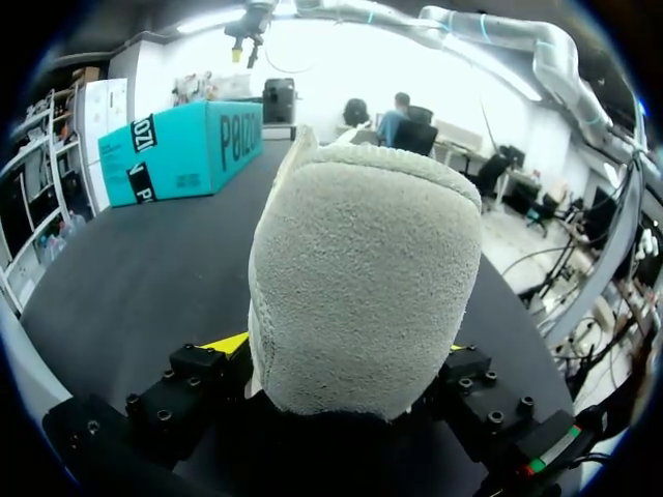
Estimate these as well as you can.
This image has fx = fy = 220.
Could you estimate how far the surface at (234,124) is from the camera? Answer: approx. 34.3 centimeters
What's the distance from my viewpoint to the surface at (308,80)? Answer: approx. 220.4 centimeters
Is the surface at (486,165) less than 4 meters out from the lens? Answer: yep
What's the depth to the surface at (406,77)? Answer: approx. 224.4 centimeters
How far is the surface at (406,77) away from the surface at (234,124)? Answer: approx. 324.6 centimeters
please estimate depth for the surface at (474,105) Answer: approx. 246.4 centimeters
